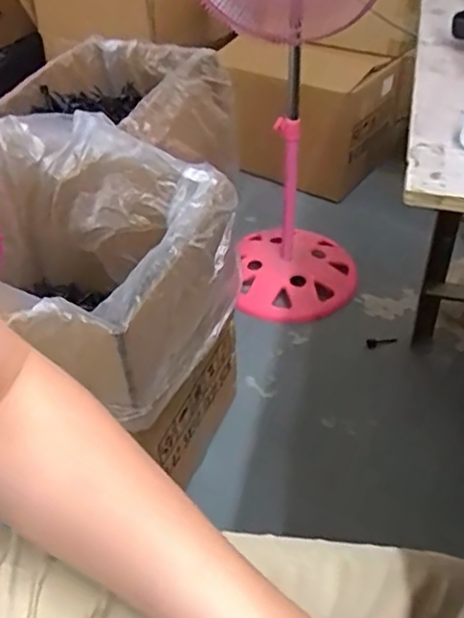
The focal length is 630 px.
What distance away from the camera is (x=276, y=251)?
4.668 feet

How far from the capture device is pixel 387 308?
1.332 metres

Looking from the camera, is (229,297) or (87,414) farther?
(229,297)

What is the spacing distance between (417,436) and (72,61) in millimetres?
1021

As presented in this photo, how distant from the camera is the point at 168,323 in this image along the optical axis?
2.521 feet

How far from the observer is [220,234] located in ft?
2.631

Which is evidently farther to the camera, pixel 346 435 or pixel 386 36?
pixel 386 36

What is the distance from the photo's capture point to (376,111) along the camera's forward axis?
1475 mm

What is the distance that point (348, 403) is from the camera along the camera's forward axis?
1182mm

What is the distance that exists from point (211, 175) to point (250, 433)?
502 millimetres

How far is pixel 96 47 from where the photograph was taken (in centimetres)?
139.2

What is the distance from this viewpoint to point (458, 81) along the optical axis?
501mm

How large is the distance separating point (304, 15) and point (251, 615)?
36.41 inches

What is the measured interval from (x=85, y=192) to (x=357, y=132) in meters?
0.836

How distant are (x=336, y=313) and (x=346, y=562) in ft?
3.051

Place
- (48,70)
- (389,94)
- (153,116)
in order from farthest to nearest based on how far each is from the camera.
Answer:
(389,94) → (48,70) → (153,116)

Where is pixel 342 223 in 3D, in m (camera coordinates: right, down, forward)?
(0.292, -0.228, 1.667)

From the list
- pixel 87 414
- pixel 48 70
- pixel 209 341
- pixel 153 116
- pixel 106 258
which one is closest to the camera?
pixel 87 414

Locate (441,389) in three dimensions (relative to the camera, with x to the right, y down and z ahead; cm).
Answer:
(37.2, 14.1, 115.4)

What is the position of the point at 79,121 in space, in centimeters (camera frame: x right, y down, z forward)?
(-22.7, -27.8, 90.6)

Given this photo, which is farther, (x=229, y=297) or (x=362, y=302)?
(x=362, y=302)

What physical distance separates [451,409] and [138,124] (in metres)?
0.727

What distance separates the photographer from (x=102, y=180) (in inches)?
35.63
